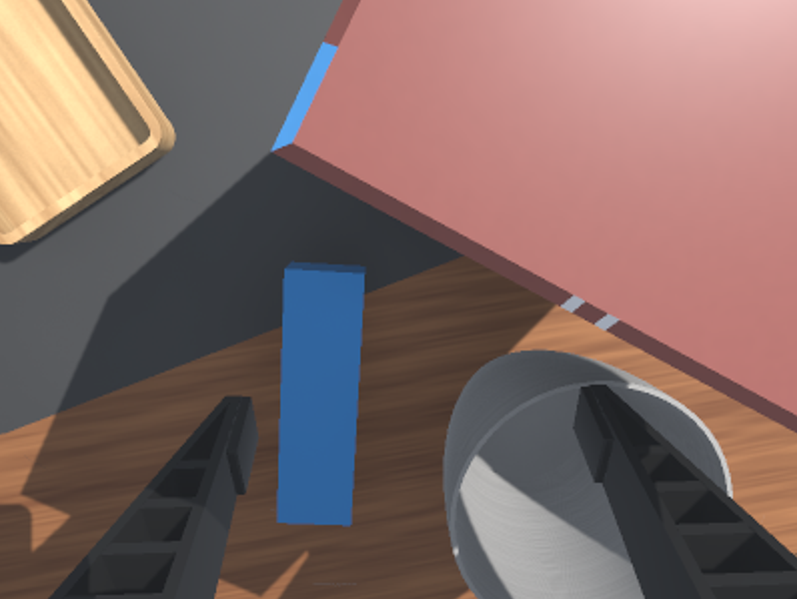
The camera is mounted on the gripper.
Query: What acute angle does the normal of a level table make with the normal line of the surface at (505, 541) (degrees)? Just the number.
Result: 81
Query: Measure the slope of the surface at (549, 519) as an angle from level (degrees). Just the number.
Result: 77
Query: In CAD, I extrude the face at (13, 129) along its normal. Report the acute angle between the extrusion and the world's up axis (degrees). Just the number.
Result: 0
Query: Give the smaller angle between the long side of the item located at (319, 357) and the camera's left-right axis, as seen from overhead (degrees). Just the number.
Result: 86
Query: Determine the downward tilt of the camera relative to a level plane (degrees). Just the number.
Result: 80
